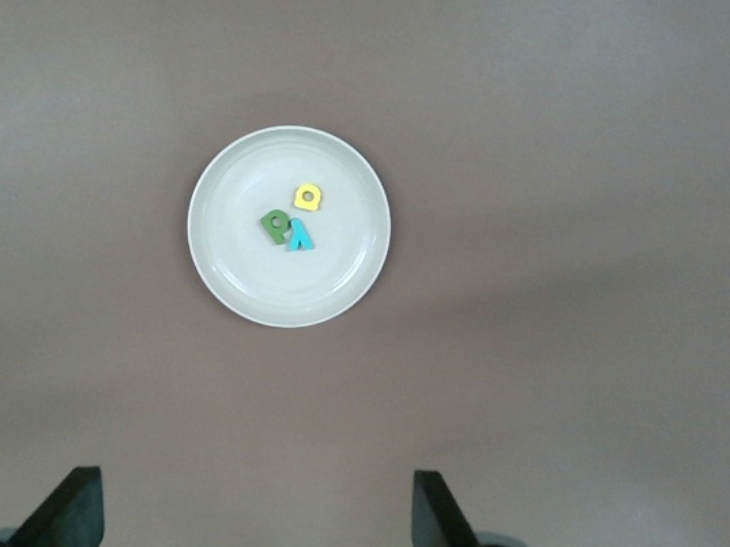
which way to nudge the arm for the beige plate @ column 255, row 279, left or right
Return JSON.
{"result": "left"}

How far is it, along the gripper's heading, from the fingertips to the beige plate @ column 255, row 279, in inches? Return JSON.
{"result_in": 15.3}

